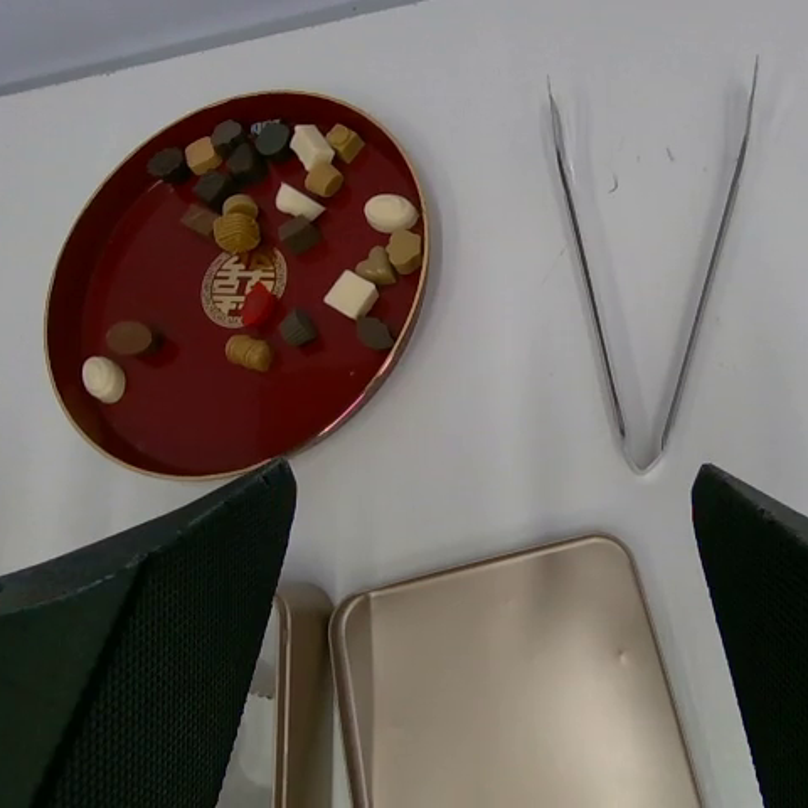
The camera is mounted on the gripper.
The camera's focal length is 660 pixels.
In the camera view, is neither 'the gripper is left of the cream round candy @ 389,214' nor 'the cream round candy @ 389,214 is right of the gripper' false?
No

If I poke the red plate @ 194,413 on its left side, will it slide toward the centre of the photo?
Yes

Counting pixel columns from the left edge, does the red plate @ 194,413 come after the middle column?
No

